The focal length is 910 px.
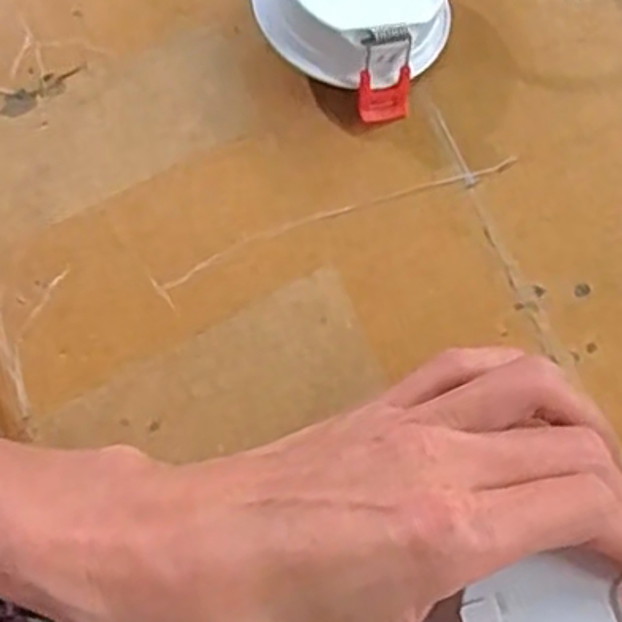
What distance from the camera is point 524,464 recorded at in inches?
9.34

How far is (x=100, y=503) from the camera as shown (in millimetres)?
240

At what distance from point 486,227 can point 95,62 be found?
6.21 inches

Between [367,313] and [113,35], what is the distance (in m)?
0.146

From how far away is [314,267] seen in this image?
311 mm

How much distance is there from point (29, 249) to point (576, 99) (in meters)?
0.202

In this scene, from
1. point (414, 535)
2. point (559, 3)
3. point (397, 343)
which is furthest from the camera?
point (559, 3)

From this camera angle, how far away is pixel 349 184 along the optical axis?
319mm

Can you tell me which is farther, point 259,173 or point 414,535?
point 259,173

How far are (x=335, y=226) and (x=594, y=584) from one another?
140 mm

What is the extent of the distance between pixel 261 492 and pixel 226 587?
0.024m

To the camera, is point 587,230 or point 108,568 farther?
point 587,230

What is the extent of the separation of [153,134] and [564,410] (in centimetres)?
17.5

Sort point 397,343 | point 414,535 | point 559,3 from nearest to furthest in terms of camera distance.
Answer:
point 414,535 < point 397,343 < point 559,3

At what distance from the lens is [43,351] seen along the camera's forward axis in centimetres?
30.8

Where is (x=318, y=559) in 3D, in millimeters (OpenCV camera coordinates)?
(2, 58, 219)

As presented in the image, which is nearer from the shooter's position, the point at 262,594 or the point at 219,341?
the point at 262,594

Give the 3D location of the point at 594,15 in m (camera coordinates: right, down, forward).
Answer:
(0.106, -0.111, 0.331)

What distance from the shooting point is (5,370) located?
12.07 inches

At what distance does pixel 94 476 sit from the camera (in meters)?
0.248

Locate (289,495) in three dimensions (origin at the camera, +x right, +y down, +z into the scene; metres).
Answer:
(-0.005, 0.046, 0.230)

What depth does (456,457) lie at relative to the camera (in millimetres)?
233

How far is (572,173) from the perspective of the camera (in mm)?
314
